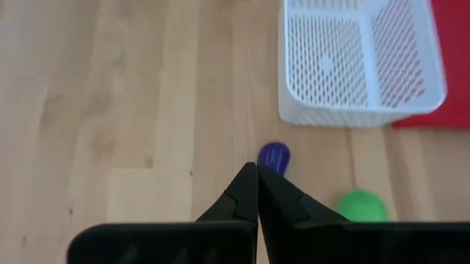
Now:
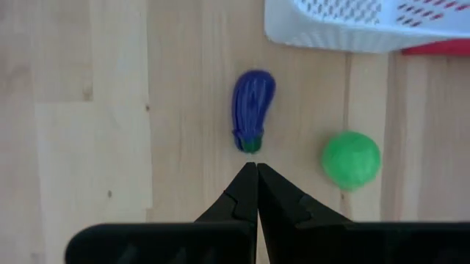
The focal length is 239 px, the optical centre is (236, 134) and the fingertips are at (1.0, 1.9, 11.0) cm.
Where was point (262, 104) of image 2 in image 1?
[280, 168]
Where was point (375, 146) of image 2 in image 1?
[380, 201]
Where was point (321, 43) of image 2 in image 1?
[321, 122]
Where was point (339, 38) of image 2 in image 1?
[333, 117]
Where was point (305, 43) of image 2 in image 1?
[309, 122]
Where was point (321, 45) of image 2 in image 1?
[321, 123]
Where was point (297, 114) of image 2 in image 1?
[310, 176]
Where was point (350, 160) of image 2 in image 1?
[359, 211]
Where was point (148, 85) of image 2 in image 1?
[193, 156]
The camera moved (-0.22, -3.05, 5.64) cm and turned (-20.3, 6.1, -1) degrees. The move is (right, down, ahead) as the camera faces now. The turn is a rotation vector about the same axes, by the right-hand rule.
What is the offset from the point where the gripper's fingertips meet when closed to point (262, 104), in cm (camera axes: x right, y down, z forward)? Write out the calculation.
Match in image 1: (280, 168)
Lens distortion: small
Without the rotation = (280, 168) rotated by (20.3, -6.1, 1) degrees = (254, 83)
Shift in y = 83 - 104 = -21 px
Pixels from centre = 83 - 134 = -51 px
Depth = (focal length * move down - pixels from centre * move ahead) / shift = (239 * (-3.05) - (-51) * 5.64) / (-21) = (-728.95 - (-287.64)) / (-21) = -441.31 / (-21) = 21.0 cm
Right of the camera = (x - centre x) * depth / focal length = (262 - 236) * 21.0 / 239 = 2.3 cm
Down from the camera = (y - centre y) * depth / focal length = (104 - 134) * 21.0 / 239 = -2.6 cm
Offset = (right, down, depth) - fingertips = (2.3, -2.6, 21.0) - (1.0, 1.9, 11.0) = (1.3, -4.5, 10.0) cm
Between the fingers? no
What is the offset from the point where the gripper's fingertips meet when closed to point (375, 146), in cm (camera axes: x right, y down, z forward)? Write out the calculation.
Match in image 1: (380, 201)
Lens distortion: small
Without the rotation = (380, 201) rotated by (20.3, -6.1, 1) degrees = (343, 115)
Shift in x = 343 - 375 = -32 px
Pixels from centre = 343 - 236 = 107 px
Depth = (focal length * move right - pixels from centre * move ahead) / shift = (239 * (-0.22) - 107 * 5.64) / (-32) = (-52.58 - 603.48) / (-32) = -656.06 / (-32) = 20.5 cm
Right of the camera = (x - centre x) * depth / focal length = (375 - 236) * 20.5 / 239 = 11.9 cm
Down from the camera = (y - centre y) * depth / focal length = (146 - 134) * 20.5 / 239 = 1.0 cm
Offset = (right, down, depth) - fingertips = (11.9, 1.0, 20.5) - (1.0, 1.9, 11.0) = (10.9, -0.9, 9.5) cm
Between the fingers? no
